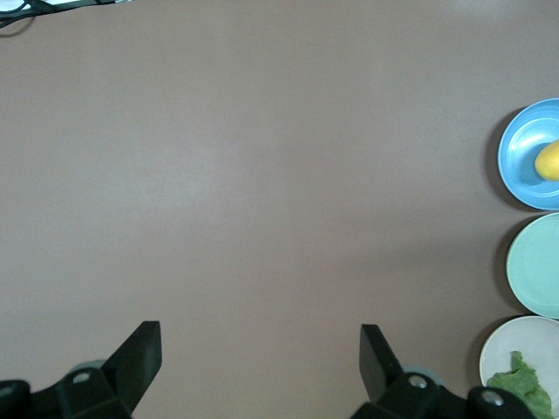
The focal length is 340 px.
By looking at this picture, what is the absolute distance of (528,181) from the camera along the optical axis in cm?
61.6

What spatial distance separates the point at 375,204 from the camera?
0.634m

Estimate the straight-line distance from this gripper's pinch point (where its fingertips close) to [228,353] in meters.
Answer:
0.551

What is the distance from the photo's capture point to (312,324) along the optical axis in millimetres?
654

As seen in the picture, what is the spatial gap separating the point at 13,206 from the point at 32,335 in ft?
0.852

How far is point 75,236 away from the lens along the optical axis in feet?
2.143

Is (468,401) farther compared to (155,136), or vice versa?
(155,136)

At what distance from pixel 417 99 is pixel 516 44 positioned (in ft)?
0.662

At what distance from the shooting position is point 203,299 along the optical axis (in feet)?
2.154

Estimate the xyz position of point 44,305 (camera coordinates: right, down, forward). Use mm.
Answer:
(-472, 182, 665)

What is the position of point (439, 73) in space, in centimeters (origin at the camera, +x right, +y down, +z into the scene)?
(28.8, -25.5, 61.4)

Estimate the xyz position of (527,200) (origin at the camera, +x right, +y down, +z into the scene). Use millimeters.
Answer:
(447, -24, 610)

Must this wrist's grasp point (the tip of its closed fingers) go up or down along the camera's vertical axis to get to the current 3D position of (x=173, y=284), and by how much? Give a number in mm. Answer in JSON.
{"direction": "down", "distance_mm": 75}

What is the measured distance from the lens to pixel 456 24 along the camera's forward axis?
1.993 feet

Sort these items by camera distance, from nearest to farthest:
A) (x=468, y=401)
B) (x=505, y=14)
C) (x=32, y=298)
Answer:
(x=468, y=401) < (x=505, y=14) < (x=32, y=298)

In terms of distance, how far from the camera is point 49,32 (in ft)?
2.053

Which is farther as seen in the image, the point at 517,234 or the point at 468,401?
the point at 517,234

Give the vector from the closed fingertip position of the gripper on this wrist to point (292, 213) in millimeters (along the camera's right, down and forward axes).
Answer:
(29, -62, 475)

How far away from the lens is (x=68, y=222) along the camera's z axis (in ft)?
2.137

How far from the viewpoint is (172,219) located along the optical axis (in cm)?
64.6

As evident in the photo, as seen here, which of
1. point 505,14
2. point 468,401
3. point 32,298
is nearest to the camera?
point 468,401

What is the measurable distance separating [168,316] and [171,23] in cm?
55.5

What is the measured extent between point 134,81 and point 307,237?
43.6cm

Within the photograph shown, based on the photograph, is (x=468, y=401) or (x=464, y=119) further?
(x=464, y=119)

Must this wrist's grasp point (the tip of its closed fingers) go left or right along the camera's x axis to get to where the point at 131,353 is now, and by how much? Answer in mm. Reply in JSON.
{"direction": "left", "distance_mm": 45}

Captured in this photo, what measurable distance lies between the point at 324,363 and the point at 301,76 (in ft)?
1.802

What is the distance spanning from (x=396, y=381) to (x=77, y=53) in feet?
2.479
